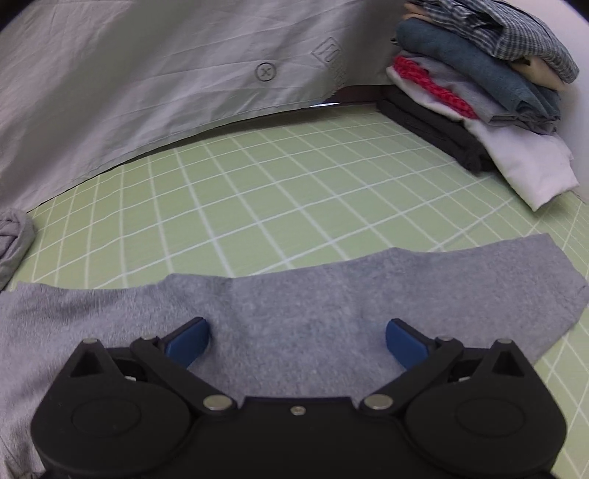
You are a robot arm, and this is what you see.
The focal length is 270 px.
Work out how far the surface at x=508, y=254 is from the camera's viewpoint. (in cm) 19.0 cm
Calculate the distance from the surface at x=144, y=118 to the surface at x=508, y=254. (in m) 0.434 m
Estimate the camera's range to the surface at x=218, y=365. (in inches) 5.1 in
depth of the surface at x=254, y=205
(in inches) 9.0 in
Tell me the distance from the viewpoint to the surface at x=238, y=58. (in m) 0.279 m
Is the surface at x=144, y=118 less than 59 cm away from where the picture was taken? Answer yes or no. yes
